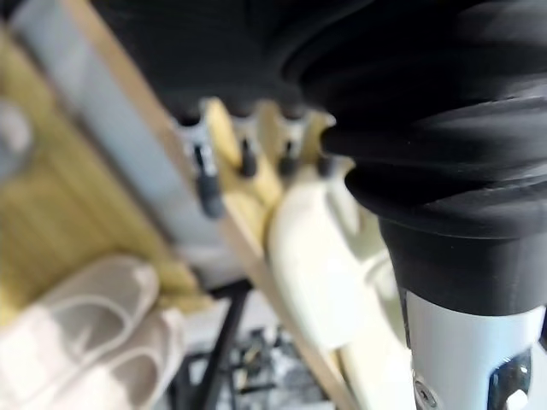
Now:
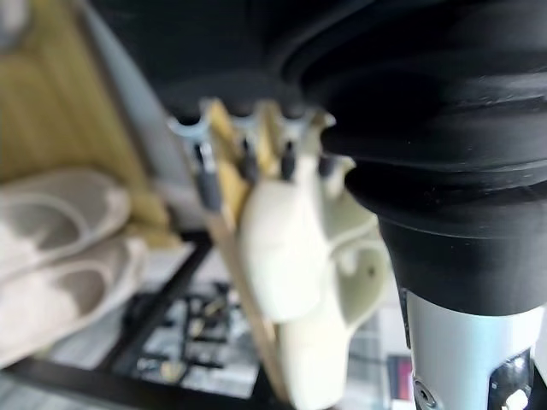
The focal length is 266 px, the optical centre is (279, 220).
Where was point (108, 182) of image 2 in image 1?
[133, 262]
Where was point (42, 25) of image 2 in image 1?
[45, 138]
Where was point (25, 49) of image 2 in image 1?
[34, 164]
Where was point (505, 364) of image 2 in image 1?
moved
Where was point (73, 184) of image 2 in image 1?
[104, 274]
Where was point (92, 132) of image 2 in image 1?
[110, 220]
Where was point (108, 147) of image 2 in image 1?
[128, 229]
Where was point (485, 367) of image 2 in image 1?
moved
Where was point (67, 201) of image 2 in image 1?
[103, 292]
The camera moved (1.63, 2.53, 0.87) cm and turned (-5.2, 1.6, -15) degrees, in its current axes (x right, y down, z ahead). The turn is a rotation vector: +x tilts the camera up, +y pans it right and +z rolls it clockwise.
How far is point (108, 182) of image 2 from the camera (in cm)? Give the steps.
In image 1: (133, 262)
Lens distortion: small
With the camera's turn undone = (133, 262) rotated by (5.2, -1.6, 15) degrees = (121, 198)
Parallax in y = 198 - 182 = 16 px
Pixels from centre = 198 - 220 = -22 px
Depth = (focal length · move down - pixels from centre · move ahead) / parallax = (266 · 2.53 - (-22) · 0.87) / 16 = (672.98 - (-19.14)) / 16 = 692.12 / 16 = 43.3 cm
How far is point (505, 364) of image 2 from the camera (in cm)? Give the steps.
In image 1: it moved, so can't triangulate
Estimated depth ≈ 9.1 cm
